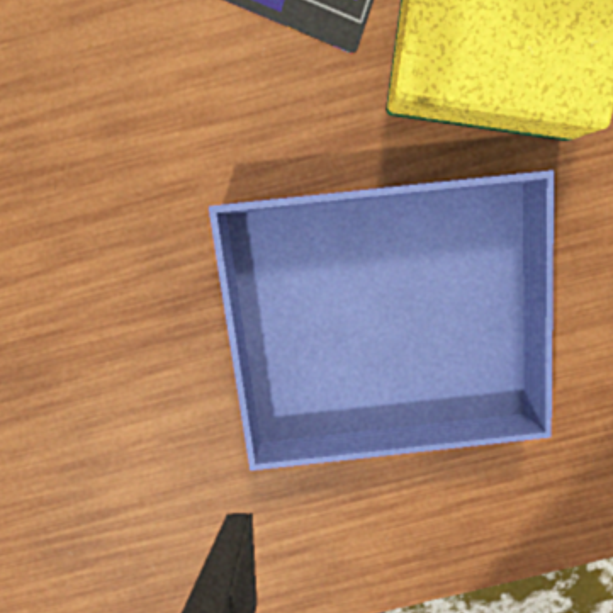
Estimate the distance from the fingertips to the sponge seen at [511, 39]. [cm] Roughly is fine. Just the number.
21
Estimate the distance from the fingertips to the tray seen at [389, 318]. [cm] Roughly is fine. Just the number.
18
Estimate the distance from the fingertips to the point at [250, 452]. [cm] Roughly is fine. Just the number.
17
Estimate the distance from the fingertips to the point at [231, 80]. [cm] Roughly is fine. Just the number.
23
